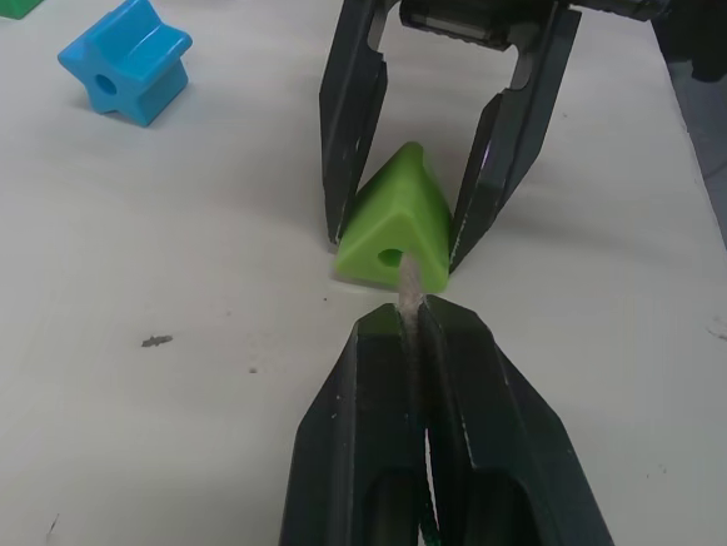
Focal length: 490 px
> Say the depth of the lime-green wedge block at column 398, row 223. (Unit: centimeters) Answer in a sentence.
It's about 12.5 centimetres away.
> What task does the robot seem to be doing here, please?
It seems to be threading a lace tip into the hole of a green triangular bead.
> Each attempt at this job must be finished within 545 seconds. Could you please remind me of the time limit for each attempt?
545 seconds.
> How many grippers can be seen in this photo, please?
Two grippers can be seen.
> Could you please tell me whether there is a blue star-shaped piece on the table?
Yes, a blue star-shaped piece is on the table at the upper left.
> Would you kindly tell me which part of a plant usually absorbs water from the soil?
The roots usually absorb water from the soil.
